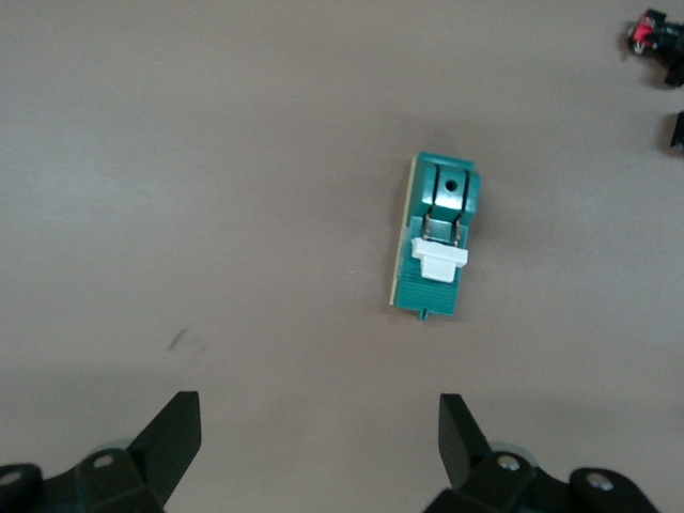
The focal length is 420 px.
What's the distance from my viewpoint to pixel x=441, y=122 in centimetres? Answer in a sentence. The distance from the camera to pixel x=441, y=122 is 34.2 centimetres.
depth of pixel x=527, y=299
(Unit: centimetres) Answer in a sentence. The estimated depth of pixel x=527, y=299 from the camera is 33.7 centimetres.
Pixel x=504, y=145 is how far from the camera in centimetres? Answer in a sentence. The z-distance from the camera to pixel x=504, y=145 is 34.4 centimetres.
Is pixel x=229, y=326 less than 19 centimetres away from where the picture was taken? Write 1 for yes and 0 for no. 0
